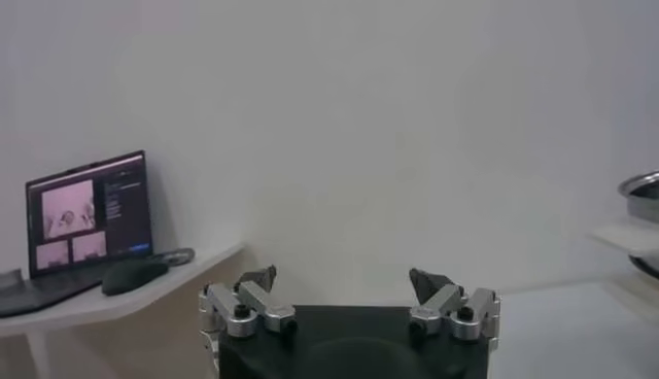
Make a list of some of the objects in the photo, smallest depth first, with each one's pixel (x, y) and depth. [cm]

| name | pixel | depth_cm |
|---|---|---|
| black computer mouse | [126, 276] | 51.4 |
| black laptop | [83, 220] | 81.0 |

